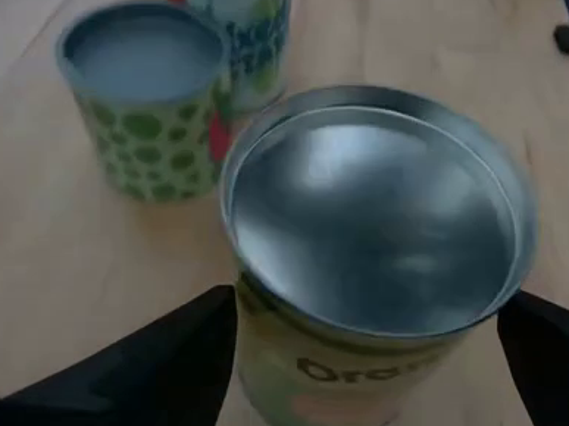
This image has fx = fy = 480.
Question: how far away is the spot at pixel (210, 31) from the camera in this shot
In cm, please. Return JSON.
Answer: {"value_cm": 20.2}

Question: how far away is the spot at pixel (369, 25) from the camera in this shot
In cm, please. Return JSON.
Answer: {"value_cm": 31.2}

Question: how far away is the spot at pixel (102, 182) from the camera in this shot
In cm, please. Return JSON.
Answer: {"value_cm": 22.4}

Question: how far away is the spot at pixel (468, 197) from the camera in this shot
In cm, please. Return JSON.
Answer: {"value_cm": 10.1}

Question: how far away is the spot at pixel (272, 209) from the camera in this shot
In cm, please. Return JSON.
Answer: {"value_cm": 9.9}

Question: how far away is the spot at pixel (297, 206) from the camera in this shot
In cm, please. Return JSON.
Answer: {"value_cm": 10.0}

